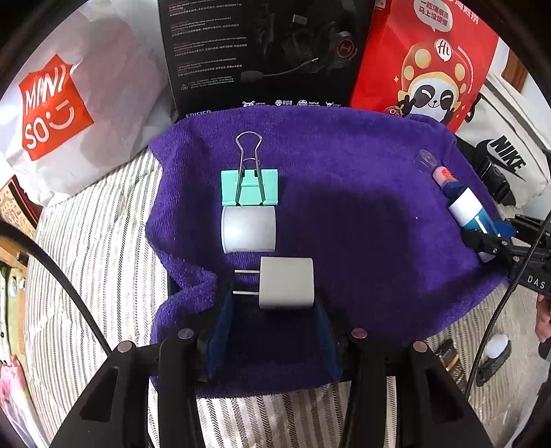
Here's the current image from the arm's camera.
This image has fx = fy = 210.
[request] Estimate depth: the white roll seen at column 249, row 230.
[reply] 4.7 inches
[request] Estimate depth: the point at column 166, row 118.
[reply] 7.6 inches
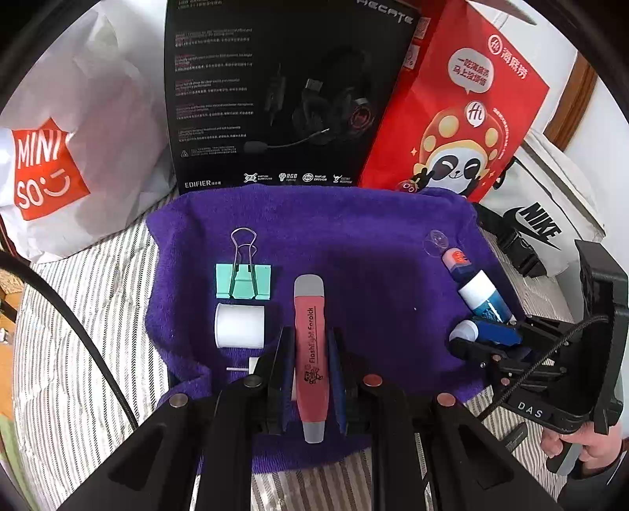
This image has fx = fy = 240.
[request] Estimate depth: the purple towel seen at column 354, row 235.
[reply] 9.3 inches
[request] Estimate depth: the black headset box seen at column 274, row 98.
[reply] 6.6 inches
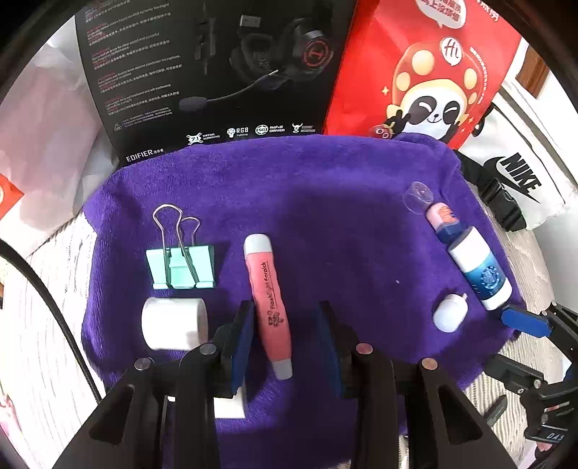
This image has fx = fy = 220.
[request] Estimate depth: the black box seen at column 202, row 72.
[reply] 4.6 inches
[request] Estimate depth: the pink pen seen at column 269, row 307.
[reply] 4.7 inches
